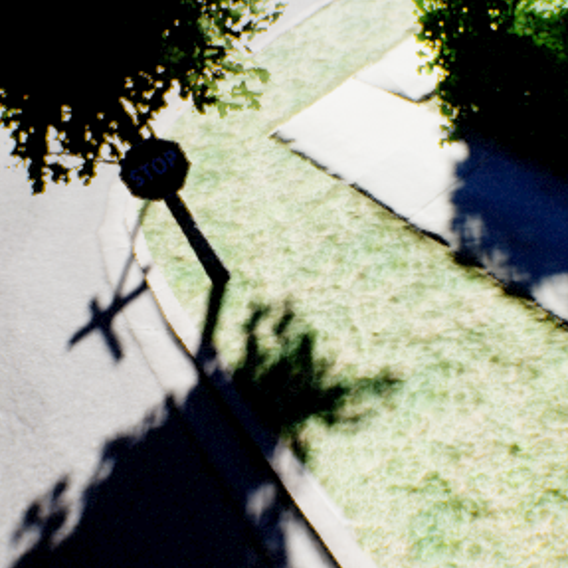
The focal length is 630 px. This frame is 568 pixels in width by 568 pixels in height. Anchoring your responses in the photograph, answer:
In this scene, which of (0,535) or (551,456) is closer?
(551,456)

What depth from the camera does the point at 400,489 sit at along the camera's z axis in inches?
152

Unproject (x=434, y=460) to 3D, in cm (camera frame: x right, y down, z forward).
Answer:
(92, 108, 392)

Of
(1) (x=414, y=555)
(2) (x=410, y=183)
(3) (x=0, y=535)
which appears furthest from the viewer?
(2) (x=410, y=183)

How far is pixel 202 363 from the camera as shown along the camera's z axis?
5.16m

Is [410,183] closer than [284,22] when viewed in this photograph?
Yes

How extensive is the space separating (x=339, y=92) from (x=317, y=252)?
8.31 feet

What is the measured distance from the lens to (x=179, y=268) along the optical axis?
240 inches

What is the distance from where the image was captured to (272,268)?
5.61 m

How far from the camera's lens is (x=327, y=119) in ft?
22.6

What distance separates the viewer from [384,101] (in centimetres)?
670

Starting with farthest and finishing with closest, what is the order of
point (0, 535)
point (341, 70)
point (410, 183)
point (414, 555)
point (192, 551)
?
1. point (341, 70)
2. point (410, 183)
3. point (0, 535)
4. point (192, 551)
5. point (414, 555)

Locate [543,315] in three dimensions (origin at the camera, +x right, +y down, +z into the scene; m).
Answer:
(1.76, 0.21, 4.30)

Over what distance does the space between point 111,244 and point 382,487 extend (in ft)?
14.0

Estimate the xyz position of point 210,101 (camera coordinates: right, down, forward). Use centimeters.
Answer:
(-51, -127, 438)

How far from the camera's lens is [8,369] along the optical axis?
618cm

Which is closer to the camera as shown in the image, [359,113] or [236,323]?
[236,323]

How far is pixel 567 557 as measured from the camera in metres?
3.32

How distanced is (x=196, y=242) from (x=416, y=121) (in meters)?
2.58

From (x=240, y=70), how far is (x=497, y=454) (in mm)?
3250

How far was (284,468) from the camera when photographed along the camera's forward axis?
168 inches

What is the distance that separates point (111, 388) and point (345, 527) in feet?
8.40

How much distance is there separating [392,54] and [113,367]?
4.69 m
